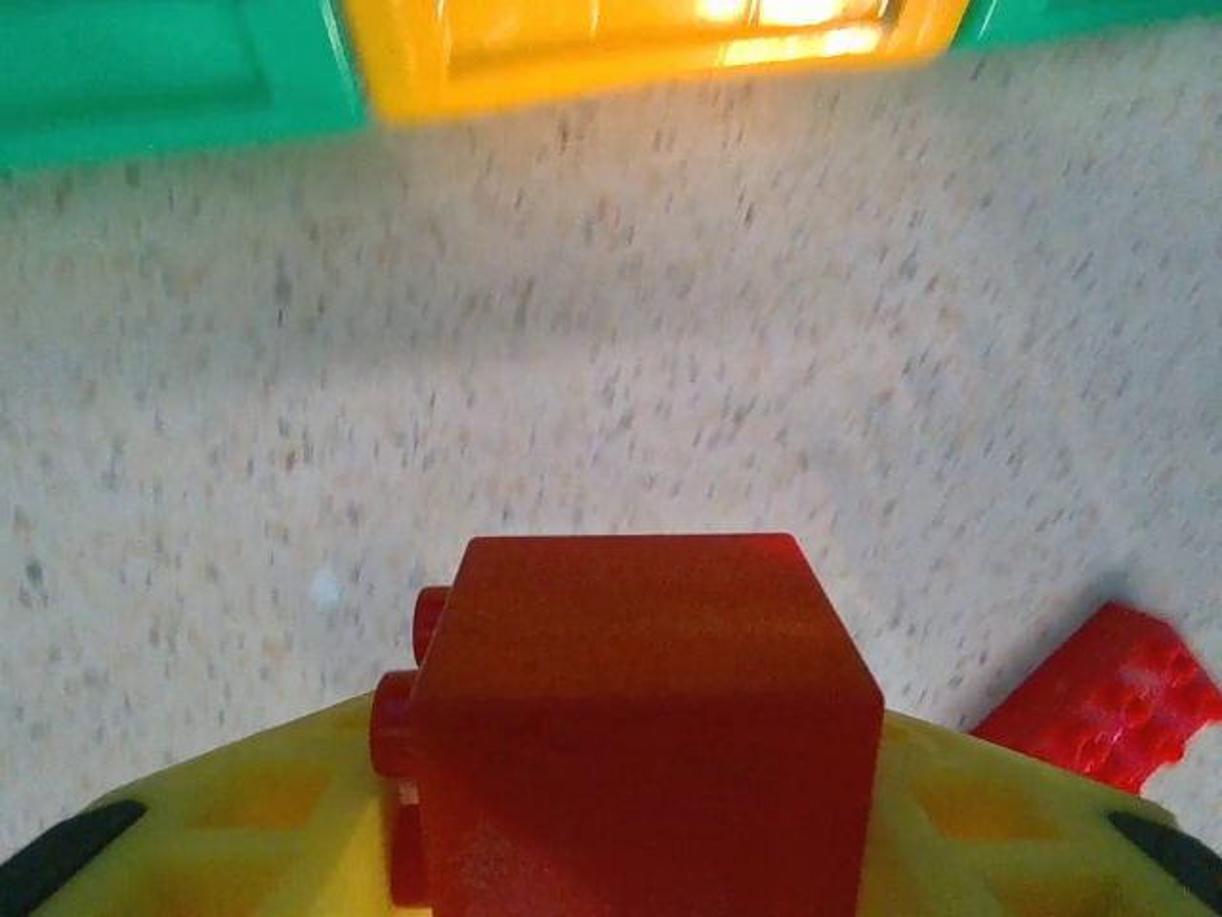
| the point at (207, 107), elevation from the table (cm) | 3 |
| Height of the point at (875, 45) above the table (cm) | 3 |
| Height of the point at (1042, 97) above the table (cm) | 0 |
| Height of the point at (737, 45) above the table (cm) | 3 |
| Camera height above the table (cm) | 18 |
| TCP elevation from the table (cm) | 9 |
